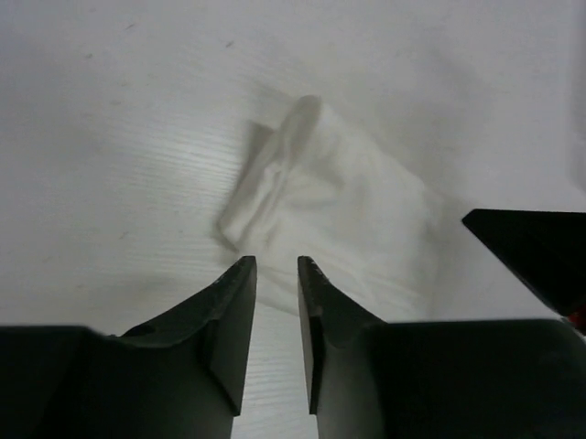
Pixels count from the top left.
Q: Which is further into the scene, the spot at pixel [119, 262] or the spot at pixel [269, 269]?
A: the spot at pixel [269, 269]
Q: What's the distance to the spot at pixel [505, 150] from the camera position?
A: 39.0 centimeters
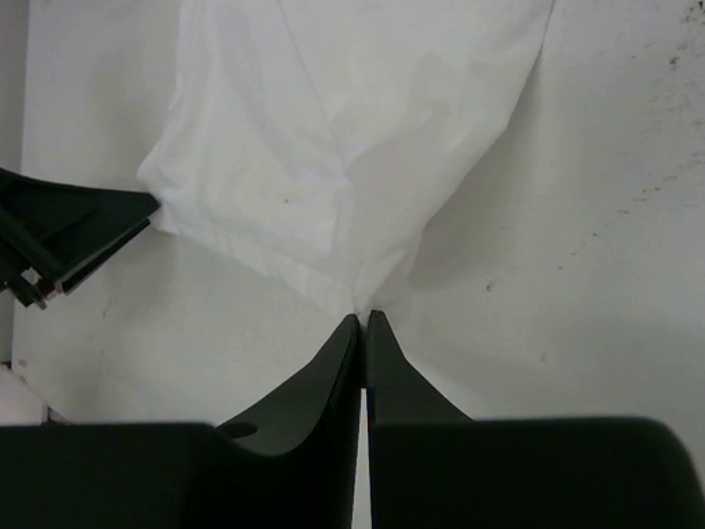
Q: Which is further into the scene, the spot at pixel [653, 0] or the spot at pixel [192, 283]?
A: the spot at pixel [192, 283]
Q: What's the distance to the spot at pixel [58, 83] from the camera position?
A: 57.3 centimeters
